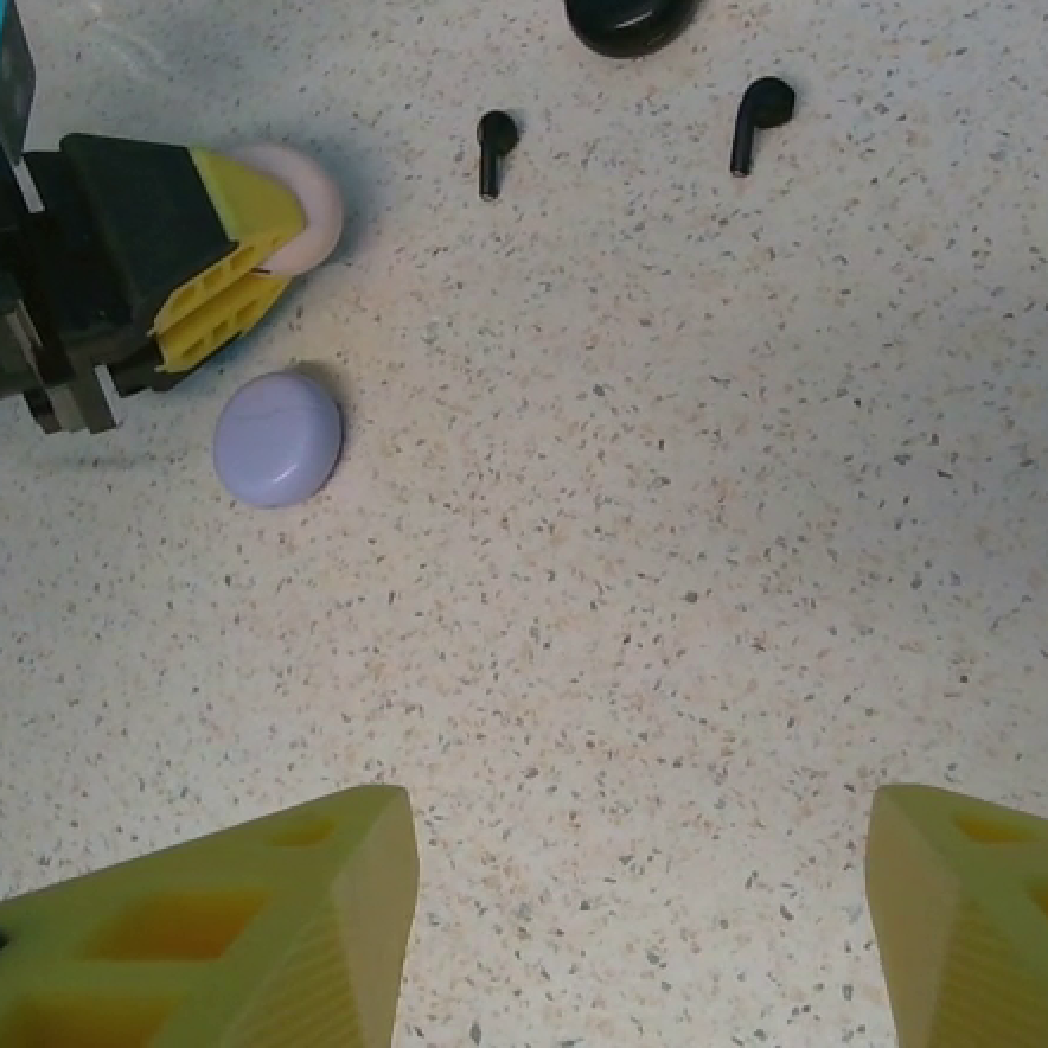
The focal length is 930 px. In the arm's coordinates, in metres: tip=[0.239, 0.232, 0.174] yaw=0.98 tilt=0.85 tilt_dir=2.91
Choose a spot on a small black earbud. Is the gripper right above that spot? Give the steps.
Small black earbud: at (769, 100)
Where the gripper would land: (876, 806)
Gap right in the image ≈ -0.010 m
Gap up in the image ≈ 0.211 m
Image right, in the arm's axes = (cos(yaw), sin(yaw)) = (cos(0.98), sin(0.98)) = (0.557, 0.830)
Image up, in the arm's axes = (-sin(yaw), cos(yaw)) = (-0.830, 0.557)
Move = gap right × image right + gap up × image up = -0.010 × (0.557, 0.830) + 0.211 × (-0.830, 0.557) = (-0.181, 0.109) m
Goal = tip + move = (0.239, 0.232) + (-0.181, 0.109) = (0.058, 0.341) m
Length of the move = √((-0.181)² + 0.109²) = 0.211 m
Lined up (within 0.02 m)? 0.211 ≥ 0.02, so no
